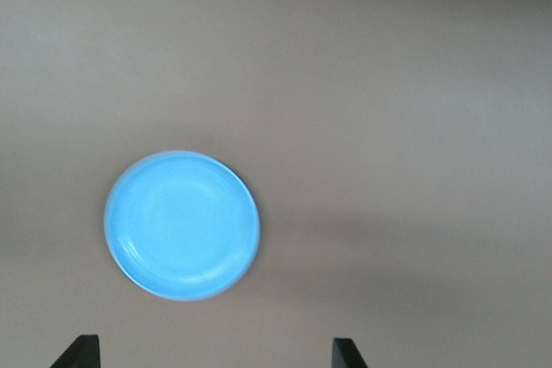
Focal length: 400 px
Prompt: So is the blue plate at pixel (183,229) left of the fingers, or right of them?
Response: left

Prompt: How far ahead of the fingertips is the blue plate, measured along the gripper's pointing direction?
Response: 36.5 centimetres

